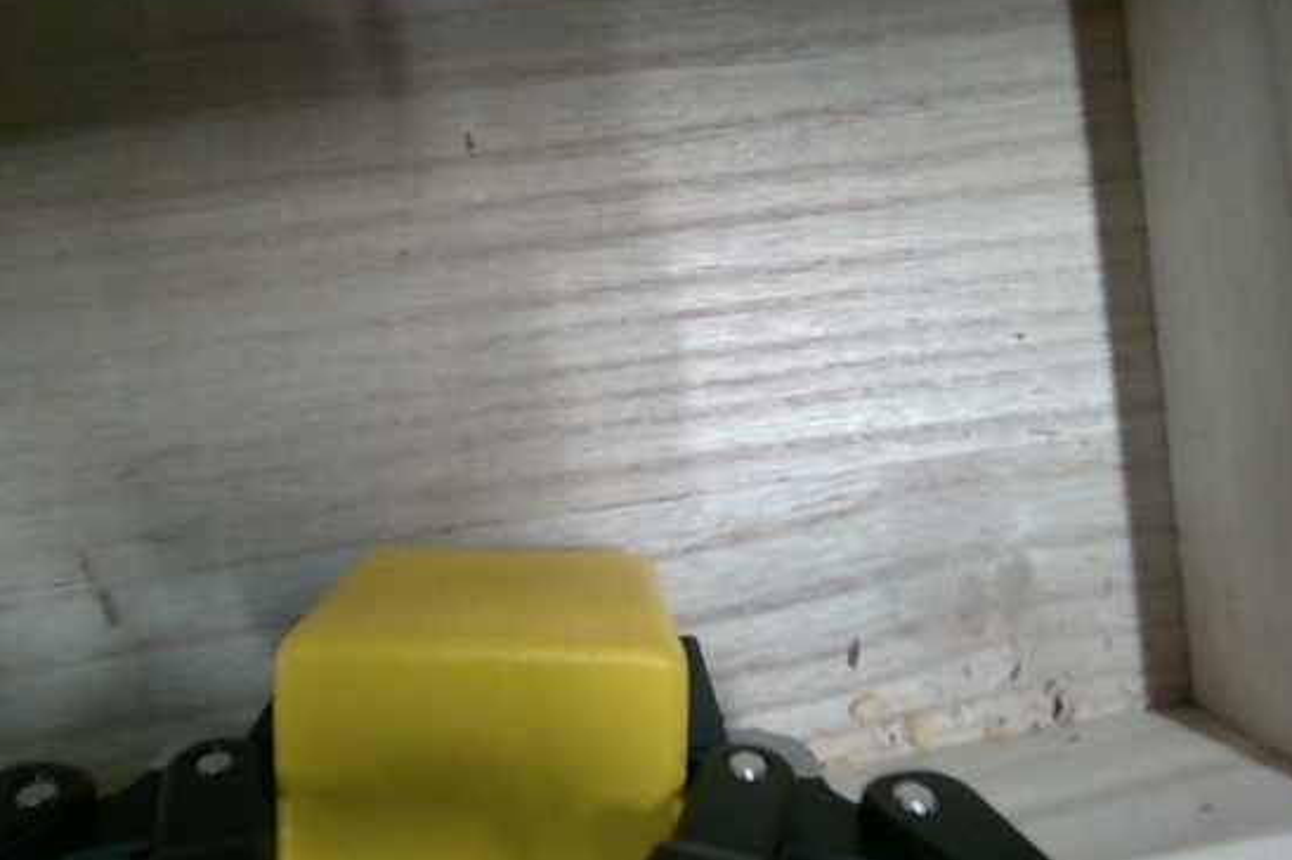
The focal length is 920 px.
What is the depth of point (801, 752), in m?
0.142
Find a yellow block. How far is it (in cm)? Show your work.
Location: (483, 705)
Opposite edges: (277, 733), (686, 733)
Size in pixels = 686 - 277 = 409 px
Physical size ~ 5.0 cm
Distance from the camera = focal length * physical size / size in pixels = 920 * 5.0 / 409 = 11.2 cm
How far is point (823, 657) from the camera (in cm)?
16.9
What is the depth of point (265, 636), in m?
0.162
